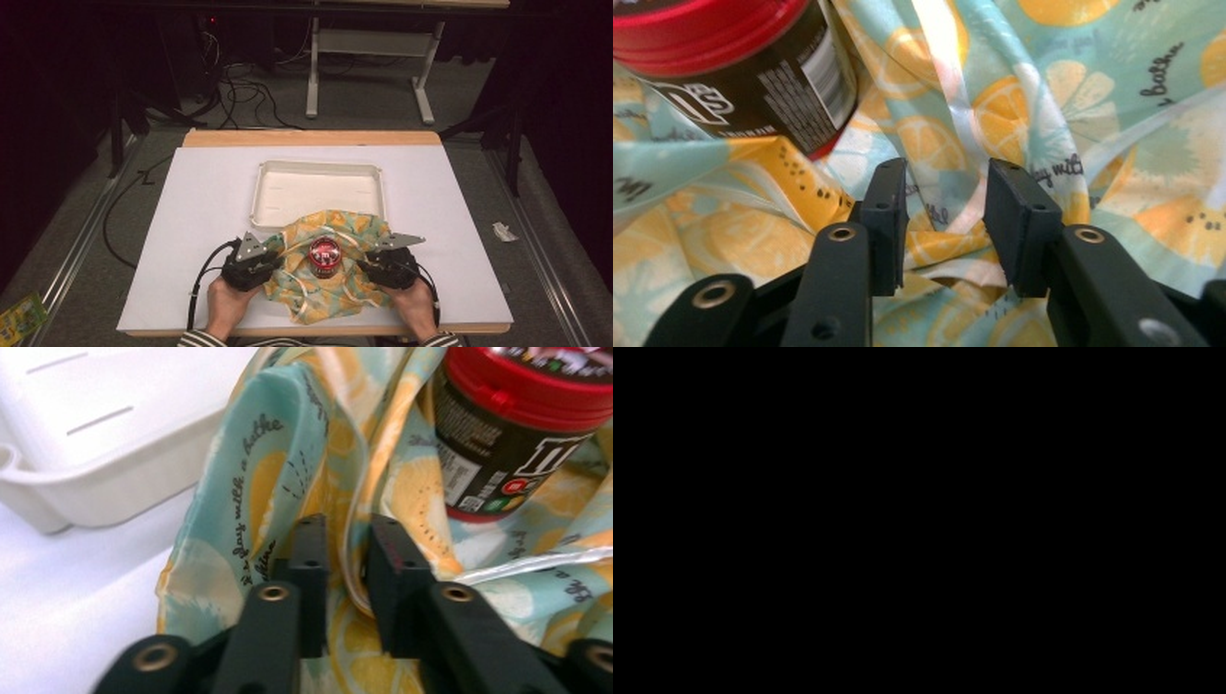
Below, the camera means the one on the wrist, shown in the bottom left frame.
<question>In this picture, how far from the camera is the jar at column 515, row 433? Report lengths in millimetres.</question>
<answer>111 mm</answer>
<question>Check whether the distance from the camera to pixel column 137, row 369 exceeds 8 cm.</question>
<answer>Yes</answer>
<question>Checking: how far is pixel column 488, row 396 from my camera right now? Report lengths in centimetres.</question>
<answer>10.9 cm</answer>
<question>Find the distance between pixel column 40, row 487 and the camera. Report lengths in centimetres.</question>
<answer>11.6 cm</answer>
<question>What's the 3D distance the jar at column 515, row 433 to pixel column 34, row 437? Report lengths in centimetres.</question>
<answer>22.0 cm</answer>
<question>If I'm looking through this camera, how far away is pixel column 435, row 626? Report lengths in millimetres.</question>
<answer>63 mm</answer>
